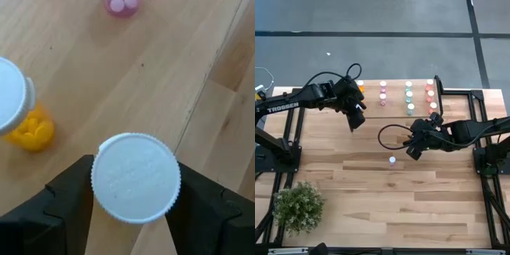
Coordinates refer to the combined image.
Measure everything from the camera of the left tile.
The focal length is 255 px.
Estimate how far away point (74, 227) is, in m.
0.067
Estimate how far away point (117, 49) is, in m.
0.155
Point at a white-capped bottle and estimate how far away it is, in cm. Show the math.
Position in the image: (135, 176)
Edge pixels: (136, 132), (136, 223)
Size in the image = 223 - 132 = 91 px
Physical size ~ 2.5 cm
Distance = focal length * physical size / size in the image = 255 * 2.5 / 91 = 7.0 cm
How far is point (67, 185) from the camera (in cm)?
7.5
